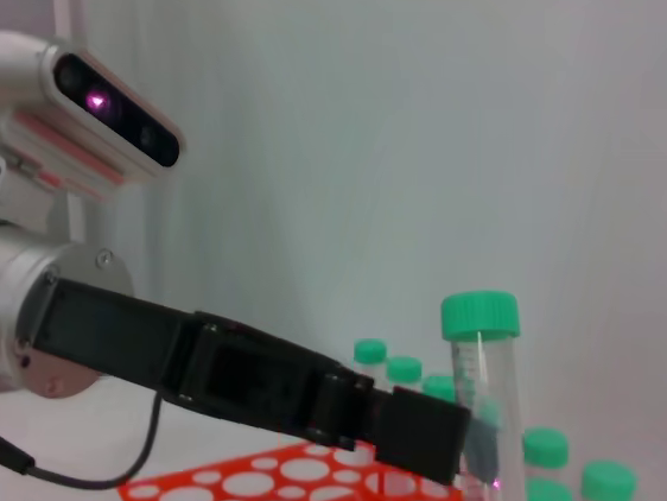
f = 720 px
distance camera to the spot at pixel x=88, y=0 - 50.6 in
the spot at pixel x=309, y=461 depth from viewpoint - 17.5 in
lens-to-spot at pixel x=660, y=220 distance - 17.5 in
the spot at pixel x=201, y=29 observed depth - 37.5 in
